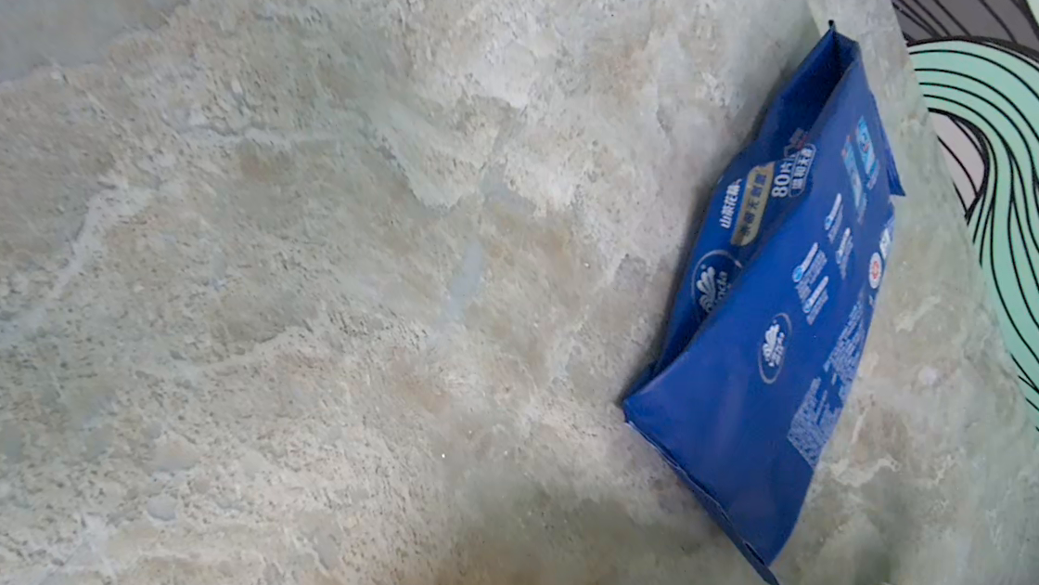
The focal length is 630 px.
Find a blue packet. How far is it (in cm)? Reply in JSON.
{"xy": [734, 405], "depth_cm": 24.9}
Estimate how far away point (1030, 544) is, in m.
0.561
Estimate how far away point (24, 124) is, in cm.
13.8
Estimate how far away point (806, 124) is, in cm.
29.6
